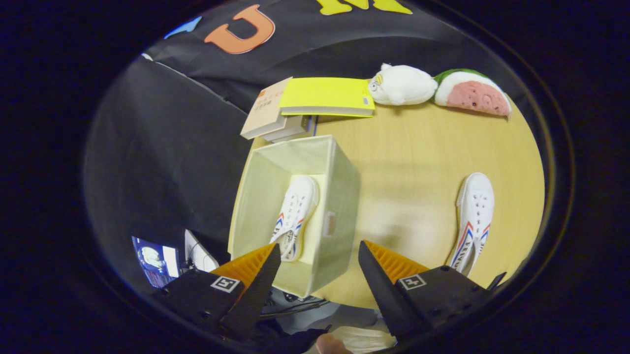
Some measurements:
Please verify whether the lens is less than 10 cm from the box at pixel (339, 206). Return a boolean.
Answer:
False
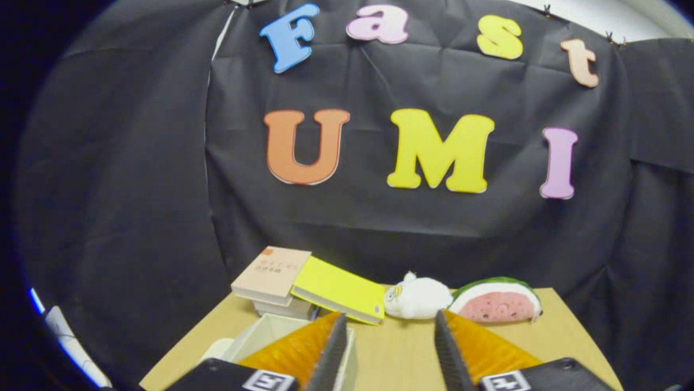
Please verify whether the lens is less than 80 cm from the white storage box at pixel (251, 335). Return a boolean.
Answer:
True
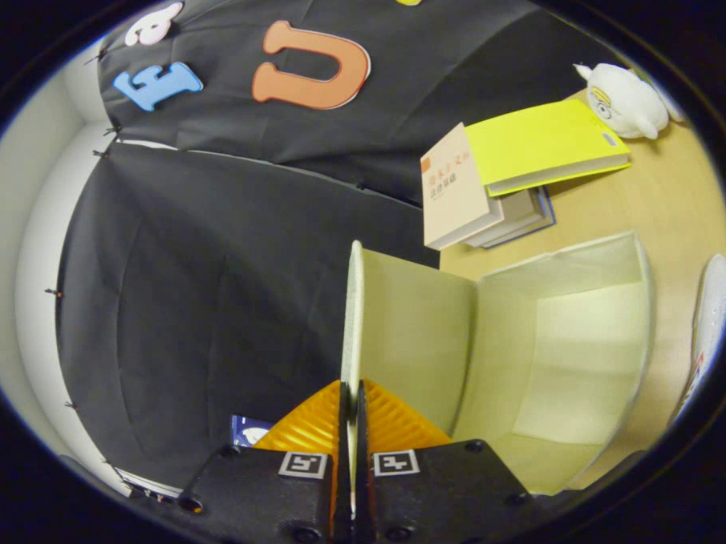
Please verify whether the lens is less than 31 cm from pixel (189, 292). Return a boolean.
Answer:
False
